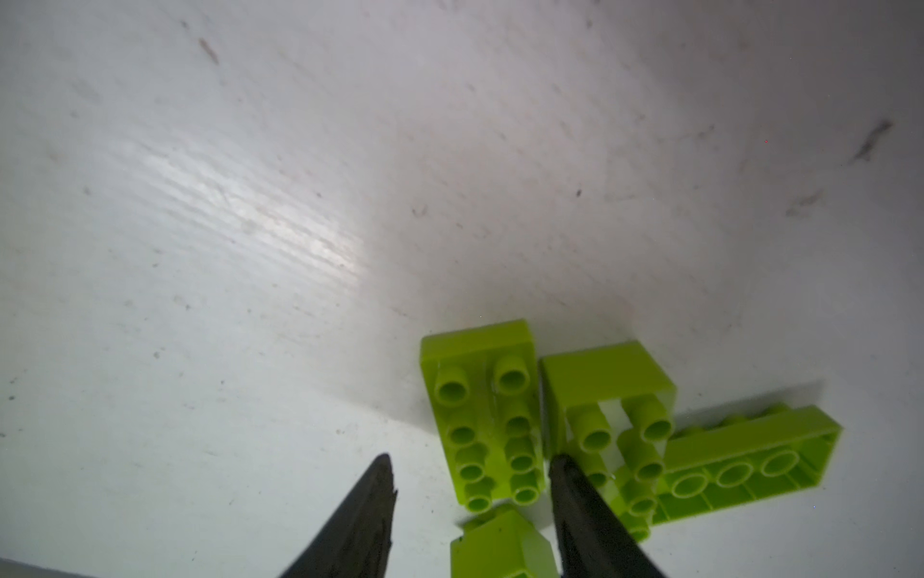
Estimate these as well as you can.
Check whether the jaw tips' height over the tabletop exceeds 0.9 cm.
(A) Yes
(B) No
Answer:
(A) Yes
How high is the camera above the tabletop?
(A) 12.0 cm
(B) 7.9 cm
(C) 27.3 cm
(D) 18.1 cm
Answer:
(B) 7.9 cm
